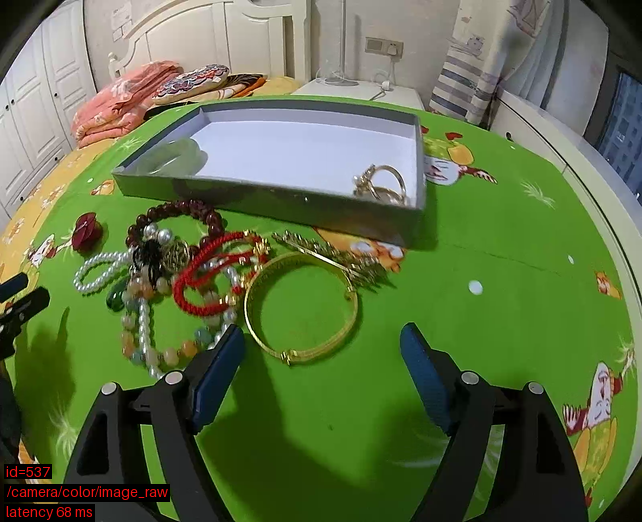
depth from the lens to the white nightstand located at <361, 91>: 81.2 centimeters
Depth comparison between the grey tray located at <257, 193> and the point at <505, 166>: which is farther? the point at <505, 166>
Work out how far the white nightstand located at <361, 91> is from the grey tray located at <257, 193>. 95.5 centimeters
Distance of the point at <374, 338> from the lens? 12.0 centimeters
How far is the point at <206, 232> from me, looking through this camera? 16.2 centimeters
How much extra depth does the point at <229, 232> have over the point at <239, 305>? 3.1 centimeters
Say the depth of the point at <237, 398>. 10.2 centimeters
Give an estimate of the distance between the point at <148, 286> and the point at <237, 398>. 8.8 centimeters
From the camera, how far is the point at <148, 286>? 12.6 centimeters
